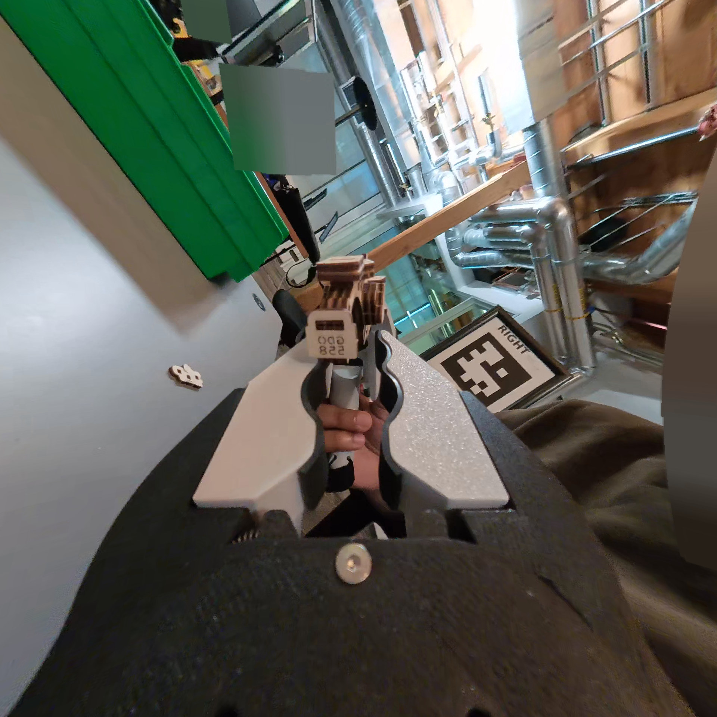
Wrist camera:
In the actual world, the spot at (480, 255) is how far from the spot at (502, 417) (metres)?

About 3.780 m

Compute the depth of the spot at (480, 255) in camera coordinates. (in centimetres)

About 365.4 cm

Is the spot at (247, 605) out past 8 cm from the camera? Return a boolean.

False

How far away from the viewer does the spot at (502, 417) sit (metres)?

About 0.362 m

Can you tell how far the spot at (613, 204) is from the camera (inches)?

About 107.4 in

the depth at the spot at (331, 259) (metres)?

About 0.112 m

